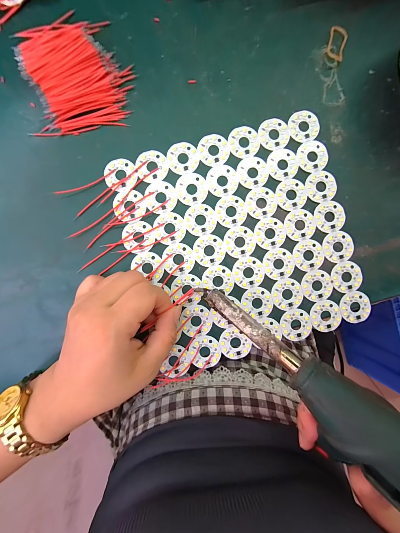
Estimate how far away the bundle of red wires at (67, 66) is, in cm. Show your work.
Edge pixels: (72, 11), (72, 134)
True size ~ 11.4 cm
Apparent size = 134 - 11 = 123 px
Focal length ~ 230 px
Distance from the camera = focal length * true size / apparent size = 230 * 11.4 / 123 = 21.3 cm
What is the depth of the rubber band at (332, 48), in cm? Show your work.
Edge pixels: (340, 26), (332, 61)
True size ~ 3.5 cm
Apparent size = sqrt((340 - 332)**2 + (61 - 26)**2) = 36 px
Distance from the camera = focal length * true size / apparent size = 230 * 3.5 / 36 = 22.4 cm
